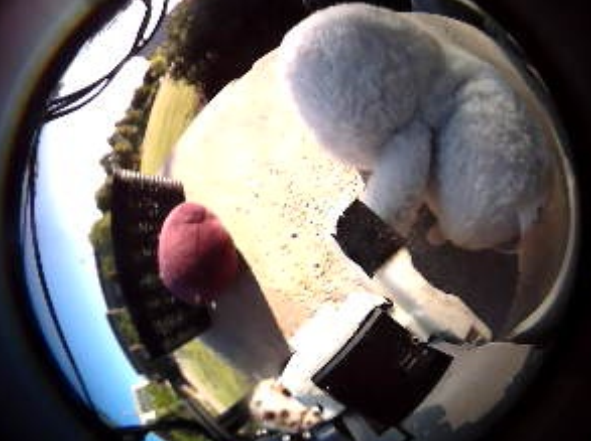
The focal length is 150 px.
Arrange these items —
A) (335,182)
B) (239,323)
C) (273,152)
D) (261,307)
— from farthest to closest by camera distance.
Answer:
(239,323)
(261,307)
(273,152)
(335,182)

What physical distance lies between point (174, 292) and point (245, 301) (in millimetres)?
87

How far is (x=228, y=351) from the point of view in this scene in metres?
0.249

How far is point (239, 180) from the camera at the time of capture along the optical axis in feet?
0.540

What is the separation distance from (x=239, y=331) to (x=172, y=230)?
189 millimetres

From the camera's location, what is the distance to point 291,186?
128 mm

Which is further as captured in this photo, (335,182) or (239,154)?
(239,154)

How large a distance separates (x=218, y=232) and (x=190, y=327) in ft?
0.770

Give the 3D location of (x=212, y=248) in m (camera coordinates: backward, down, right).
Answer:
(-0.123, 0.025, -0.073)

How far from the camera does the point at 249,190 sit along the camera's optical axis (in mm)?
156

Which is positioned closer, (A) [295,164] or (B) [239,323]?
(A) [295,164]

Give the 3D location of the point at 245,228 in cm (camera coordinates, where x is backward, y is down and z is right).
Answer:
(-16.3, 0.9, -5.5)

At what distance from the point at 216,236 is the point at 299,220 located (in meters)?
0.077

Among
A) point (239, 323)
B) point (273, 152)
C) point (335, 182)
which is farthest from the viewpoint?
point (239, 323)

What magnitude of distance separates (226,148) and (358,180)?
167 millimetres

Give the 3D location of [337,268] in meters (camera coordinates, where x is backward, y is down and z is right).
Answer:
(-0.111, 0.037, 0.032)

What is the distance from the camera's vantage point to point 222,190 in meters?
0.183

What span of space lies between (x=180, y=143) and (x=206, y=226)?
317 millimetres

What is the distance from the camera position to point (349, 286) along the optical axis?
0.349 ft

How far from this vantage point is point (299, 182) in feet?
0.404

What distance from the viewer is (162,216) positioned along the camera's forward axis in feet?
0.691

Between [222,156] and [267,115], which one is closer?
[267,115]

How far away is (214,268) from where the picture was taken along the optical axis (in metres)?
0.122
